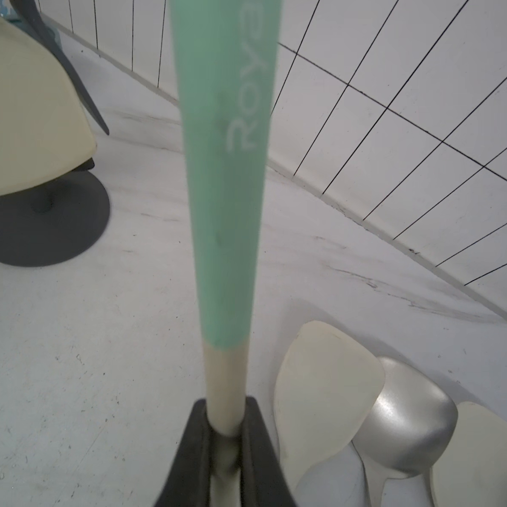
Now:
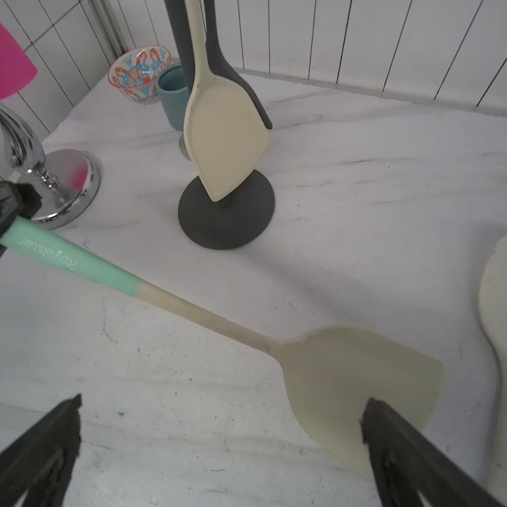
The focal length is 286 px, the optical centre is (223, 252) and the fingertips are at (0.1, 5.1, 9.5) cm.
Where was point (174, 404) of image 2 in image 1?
out of view
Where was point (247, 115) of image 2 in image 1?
[65, 100]
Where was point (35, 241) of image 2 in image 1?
out of view
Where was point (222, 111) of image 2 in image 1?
[13, 77]
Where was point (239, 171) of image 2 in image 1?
[34, 169]
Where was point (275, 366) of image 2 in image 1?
[22, 446]
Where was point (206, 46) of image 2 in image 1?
out of view
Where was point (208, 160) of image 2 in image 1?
out of view
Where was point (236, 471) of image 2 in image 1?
out of view
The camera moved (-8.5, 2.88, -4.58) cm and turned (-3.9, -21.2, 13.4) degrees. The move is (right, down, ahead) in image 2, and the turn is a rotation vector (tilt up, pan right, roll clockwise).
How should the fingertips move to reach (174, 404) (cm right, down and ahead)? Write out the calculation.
Match in image 1: out of view, so can't triangulate
Depth by eye ≈ 31.0 cm
Right of the camera ≈ -5.3 cm
Down from the camera ≈ 15.3 cm
From the fingertips = (right, down, depth) - fingertips = (-5.3, 15.3, 31.0) - (0.1, 5.1, 9.5) = (-5.4, 10.2, 21.5) cm
Between the fingers? no
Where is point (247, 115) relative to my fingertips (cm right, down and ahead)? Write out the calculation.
Match in image 1: (65, 100)
Lens distortion: small
Corrected for the turn = (65, 100) rotated by (3.9, 21.2, -13.4) degrees = (152, 123)
Disparity in x = 152 - 247 = -95 px
Pixels from centre = 152 - 223 = -71 px
Depth = (focal length * move right - pixels from centre * move ahead) / disparity = (286 * (-8.5) - (-71) * (-4.58)) / (-95) = (-2431 - 325.18) / (-95) = -2756.18 / (-95) = 29.0 cm
Right of the camera ≈ 2.4 cm
Down from the camera ≈ -13.0 cm
From the fingertips = (right, down, depth) - fingertips = (2.4, -13.0, 29.0) - (0.1, 5.1, 9.5) = (2.3, -18.1, 19.5) cm
Between the fingers? no
